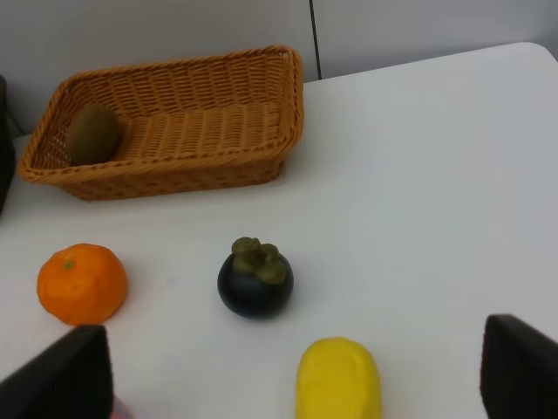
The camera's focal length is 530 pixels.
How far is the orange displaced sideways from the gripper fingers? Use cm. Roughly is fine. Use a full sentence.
In the left-right direction, the orange is displaced from the claw by 16 cm to the left.
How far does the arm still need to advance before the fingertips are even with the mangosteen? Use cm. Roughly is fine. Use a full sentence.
Only counting the approach direction, the mangosteen is forward of the fingertip plane by 26 cm.
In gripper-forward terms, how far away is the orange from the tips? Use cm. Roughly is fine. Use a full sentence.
The approach depth from the fingertips to the orange is about 29 cm.
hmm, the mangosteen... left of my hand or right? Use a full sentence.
Aligning the TCP with the mangosteen requires a shift to the left.
